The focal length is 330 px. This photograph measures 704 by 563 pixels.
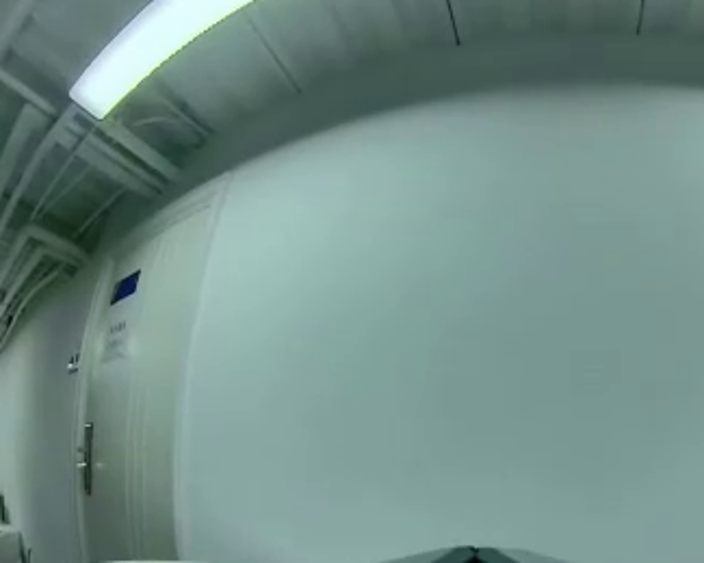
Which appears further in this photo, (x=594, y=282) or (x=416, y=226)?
(x=416, y=226)

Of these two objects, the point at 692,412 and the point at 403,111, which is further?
the point at 403,111

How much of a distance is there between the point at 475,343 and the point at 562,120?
27.25 inches

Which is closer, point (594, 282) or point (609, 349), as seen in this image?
point (609, 349)

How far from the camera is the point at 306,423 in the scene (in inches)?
29.90

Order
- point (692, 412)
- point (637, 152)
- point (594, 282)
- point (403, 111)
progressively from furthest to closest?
point (403, 111), point (637, 152), point (594, 282), point (692, 412)

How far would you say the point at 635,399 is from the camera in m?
0.43

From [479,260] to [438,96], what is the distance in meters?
0.66

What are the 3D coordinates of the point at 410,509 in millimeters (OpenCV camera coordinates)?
(92, 456, 551)

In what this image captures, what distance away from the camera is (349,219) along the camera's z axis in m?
0.97

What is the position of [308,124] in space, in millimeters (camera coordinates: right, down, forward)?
(-181, -592, 1311)

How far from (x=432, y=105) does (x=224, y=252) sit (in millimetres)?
823

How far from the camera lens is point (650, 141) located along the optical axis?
64.5cm

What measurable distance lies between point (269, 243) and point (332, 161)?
1.068 feet

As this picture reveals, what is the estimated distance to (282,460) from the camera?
753 millimetres

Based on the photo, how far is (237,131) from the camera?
1597 mm

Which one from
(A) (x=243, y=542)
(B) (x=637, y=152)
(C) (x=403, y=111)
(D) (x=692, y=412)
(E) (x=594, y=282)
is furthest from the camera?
(C) (x=403, y=111)

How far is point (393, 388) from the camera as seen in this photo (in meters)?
0.69

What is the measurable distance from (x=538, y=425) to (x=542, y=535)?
221mm

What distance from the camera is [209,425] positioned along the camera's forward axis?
0.93m

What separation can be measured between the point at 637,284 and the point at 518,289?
0.854 feet

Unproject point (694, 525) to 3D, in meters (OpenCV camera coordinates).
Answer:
(0.595, 0.409, 0.256)

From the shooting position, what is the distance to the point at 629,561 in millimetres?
291
